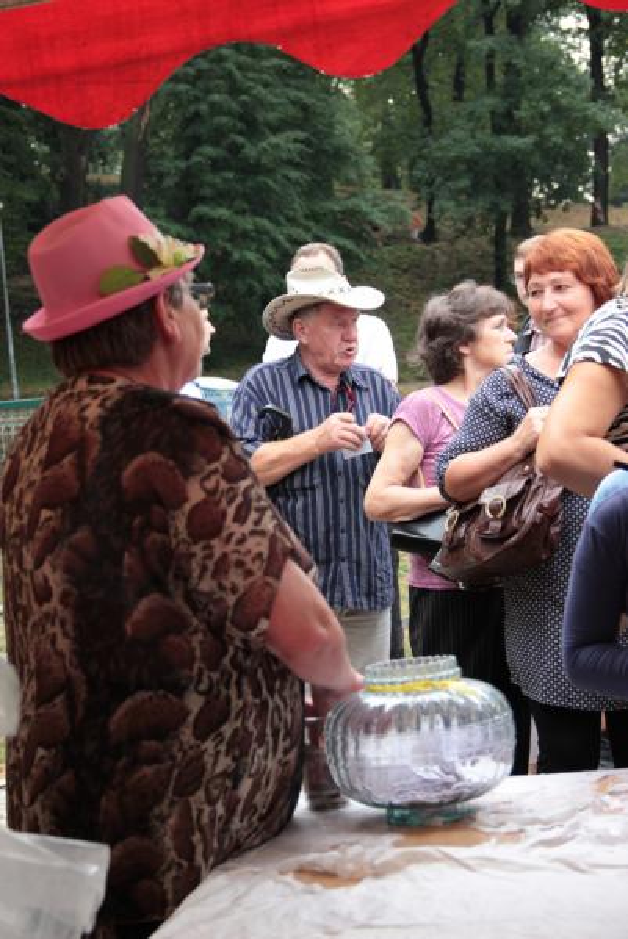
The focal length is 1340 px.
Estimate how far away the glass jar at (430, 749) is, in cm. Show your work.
Opposite edges: (323, 738), (514, 738)
True size ~ 28.2 cm
Apparent size = 514 - 323 = 191 px
Depth = focal length * true size / apparent size = 1340 * 28.2 / 191 = 197.8 cm
